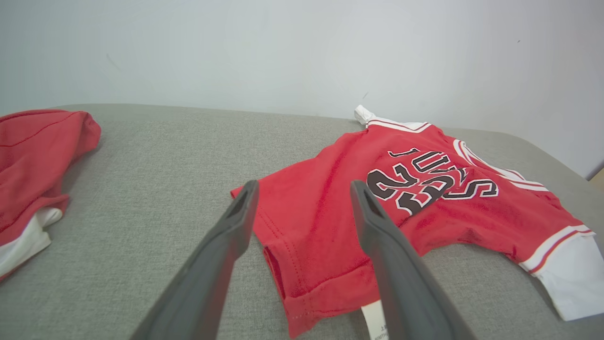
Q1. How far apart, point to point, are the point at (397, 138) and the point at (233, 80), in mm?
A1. 363

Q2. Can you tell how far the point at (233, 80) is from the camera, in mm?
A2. 507

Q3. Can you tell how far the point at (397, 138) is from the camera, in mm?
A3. 343

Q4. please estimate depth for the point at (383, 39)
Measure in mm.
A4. 500

